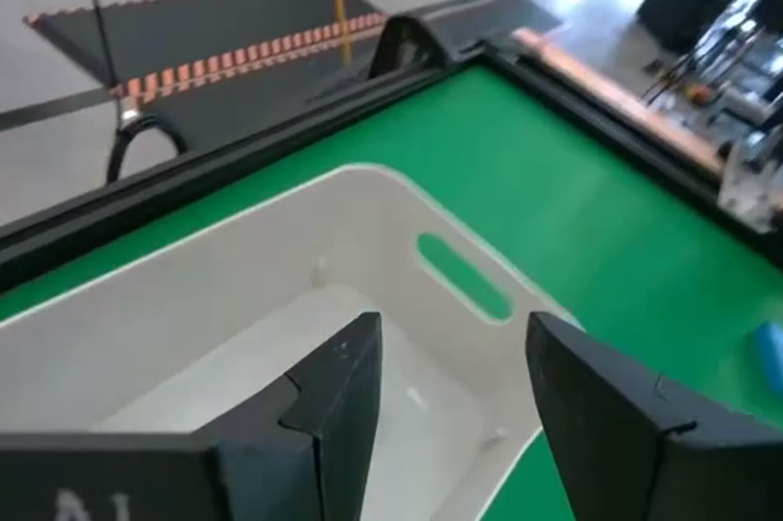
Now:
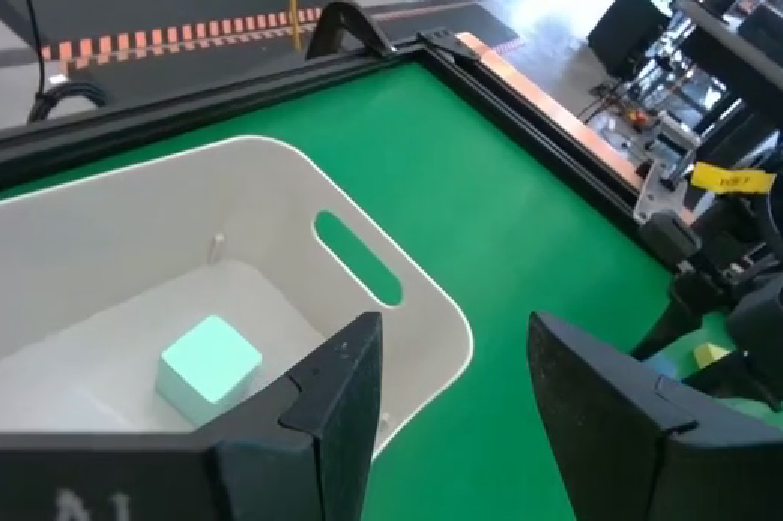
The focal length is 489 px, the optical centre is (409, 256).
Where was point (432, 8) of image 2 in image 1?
[473, 3]
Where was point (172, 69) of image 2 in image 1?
[232, 94]
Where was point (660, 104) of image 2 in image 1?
[722, 75]
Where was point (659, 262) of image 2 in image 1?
[750, 246]
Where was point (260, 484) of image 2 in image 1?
on the gripper
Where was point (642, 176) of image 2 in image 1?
[722, 159]
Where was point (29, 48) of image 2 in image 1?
[102, 89]
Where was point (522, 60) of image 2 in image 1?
[569, 46]
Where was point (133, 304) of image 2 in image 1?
[250, 334]
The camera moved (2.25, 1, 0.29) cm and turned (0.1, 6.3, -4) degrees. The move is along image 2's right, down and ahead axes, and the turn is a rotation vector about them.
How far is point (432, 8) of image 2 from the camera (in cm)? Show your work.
Same point in image 1: (473, 3)
Lens distortion: small
With the camera's turn undone = (473, 3) rotated by (-0.1, -6.3, 4) degrees = (436, 10)
Parallax in x = 436 - 432 = 4 px, too small to triangulate
Depth by eye ≈ 302.6 cm
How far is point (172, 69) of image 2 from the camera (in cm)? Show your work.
Same point in image 1: (232, 94)
Lens distortion: small
With the camera's turn undone = (232, 94) rotated by (-0.1, -6.3, 4) degrees = (181, 73)
Parallax in x = 181 - 172 = 9 px, too small to triangulate
Depth by eye ≈ 160.6 cm
